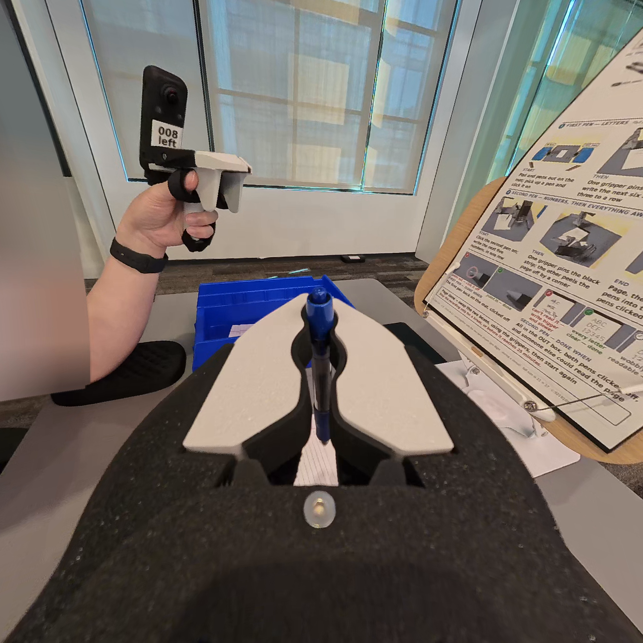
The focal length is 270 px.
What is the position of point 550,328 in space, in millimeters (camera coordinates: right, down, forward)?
(253, 7, 298)

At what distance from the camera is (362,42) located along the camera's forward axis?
7.896ft

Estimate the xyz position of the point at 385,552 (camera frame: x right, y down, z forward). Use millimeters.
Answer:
(10, 37, 44)

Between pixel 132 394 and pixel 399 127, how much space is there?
344.5cm

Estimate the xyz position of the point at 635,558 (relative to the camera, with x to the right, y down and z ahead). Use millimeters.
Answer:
(343, 259, 295)

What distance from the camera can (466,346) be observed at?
1.188 ft

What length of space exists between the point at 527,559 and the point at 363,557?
28mm

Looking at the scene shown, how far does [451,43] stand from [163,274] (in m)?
3.503

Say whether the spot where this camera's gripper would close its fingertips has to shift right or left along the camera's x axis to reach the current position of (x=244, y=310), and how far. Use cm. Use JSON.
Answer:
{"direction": "left", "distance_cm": 17.5}

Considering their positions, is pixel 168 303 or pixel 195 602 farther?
pixel 168 303

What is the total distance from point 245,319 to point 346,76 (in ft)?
9.697

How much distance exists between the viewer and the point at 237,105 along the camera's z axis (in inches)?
91.81

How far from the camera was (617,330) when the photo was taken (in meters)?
0.253

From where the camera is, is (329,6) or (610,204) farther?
(329,6)

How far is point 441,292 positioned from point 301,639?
1.501 feet

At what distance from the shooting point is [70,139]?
1.841 meters

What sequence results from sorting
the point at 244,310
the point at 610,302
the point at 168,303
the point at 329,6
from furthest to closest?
the point at 329,6 → the point at 168,303 → the point at 244,310 → the point at 610,302

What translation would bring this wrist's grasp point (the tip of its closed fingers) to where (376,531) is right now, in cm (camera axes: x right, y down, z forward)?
(1.0, 4.6, -9.7)

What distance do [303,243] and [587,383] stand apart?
301.6 cm

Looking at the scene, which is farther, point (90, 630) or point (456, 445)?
point (456, 445)

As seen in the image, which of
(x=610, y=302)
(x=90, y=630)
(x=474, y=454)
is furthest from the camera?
(x=610, y=302)

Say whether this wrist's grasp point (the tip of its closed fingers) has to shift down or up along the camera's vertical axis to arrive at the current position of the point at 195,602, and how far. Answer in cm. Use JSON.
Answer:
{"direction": "down", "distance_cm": 5.0}

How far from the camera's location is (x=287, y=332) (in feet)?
0.326

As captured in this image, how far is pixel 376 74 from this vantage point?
2556 mm

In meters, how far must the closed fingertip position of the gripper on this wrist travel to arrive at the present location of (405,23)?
3.608

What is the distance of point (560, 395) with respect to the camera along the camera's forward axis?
277 mm

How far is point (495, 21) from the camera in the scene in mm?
2377
